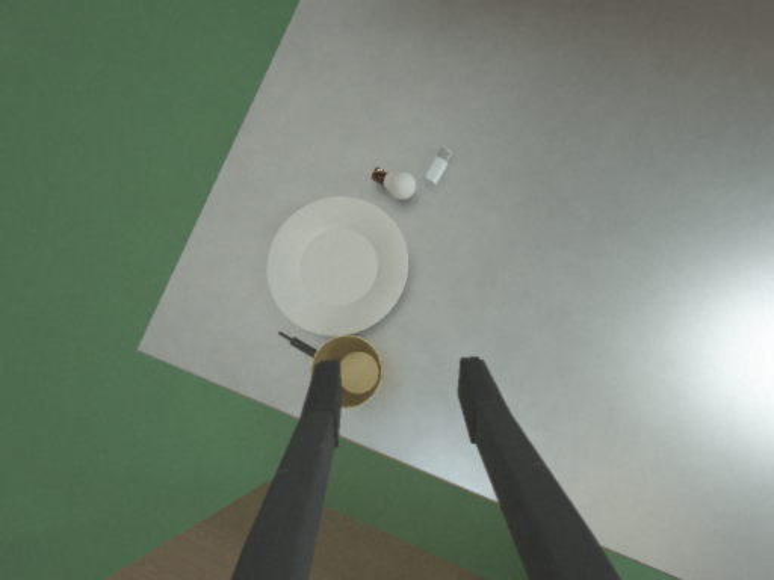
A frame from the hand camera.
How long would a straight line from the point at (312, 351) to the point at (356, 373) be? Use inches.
2.1
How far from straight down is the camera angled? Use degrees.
13
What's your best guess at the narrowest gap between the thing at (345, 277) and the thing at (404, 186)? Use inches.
0.8
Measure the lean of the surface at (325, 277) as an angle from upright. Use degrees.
90
